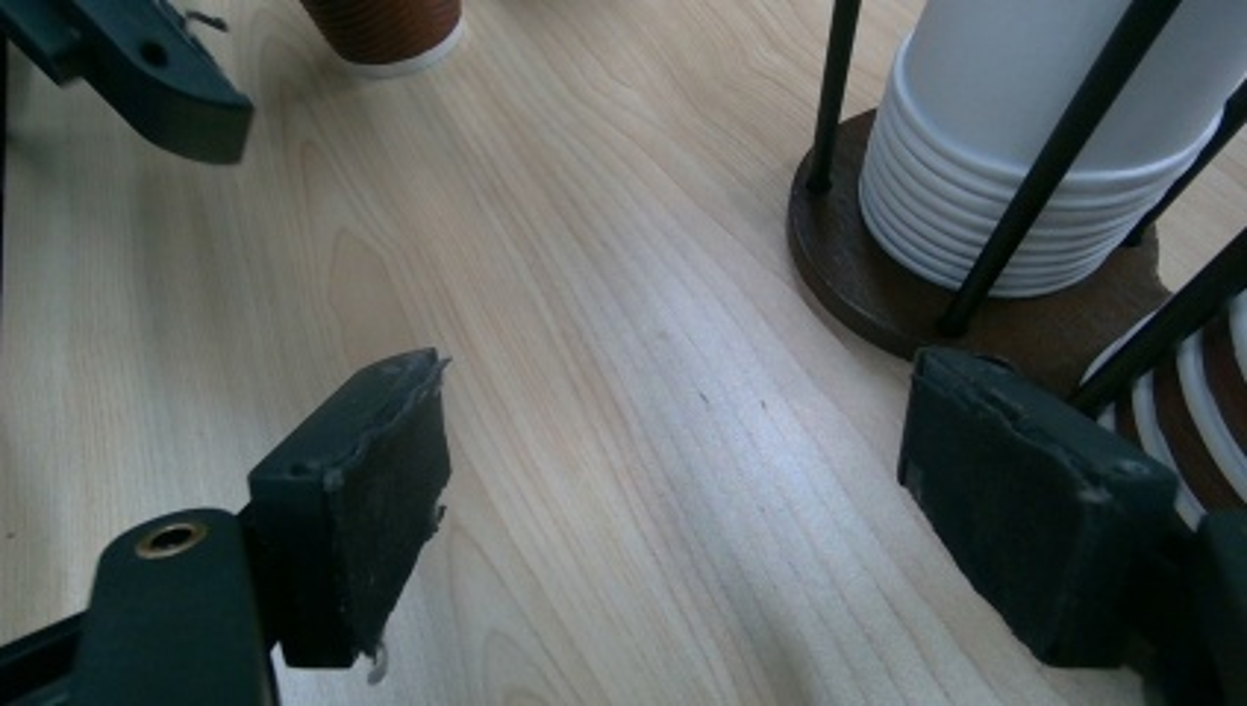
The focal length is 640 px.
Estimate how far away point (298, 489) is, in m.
0.06
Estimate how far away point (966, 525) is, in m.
0.08
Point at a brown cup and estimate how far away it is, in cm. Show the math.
Pixel: (383, 33)
Edge pixels: (324, 36), (454, 36)
Span in the image = 454 - 324 = 130 px
True span: about 5.6 cm
Depth = focal length * true span / span in the image = 640 * 5.6 / 130 = 27.6 cm
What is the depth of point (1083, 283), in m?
0.18
